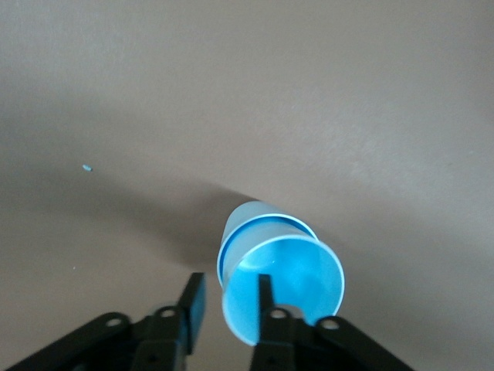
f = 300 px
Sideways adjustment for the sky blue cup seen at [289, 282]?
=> From here, 4.1 centimetres to the right.
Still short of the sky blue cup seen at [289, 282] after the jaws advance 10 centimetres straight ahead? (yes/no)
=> no
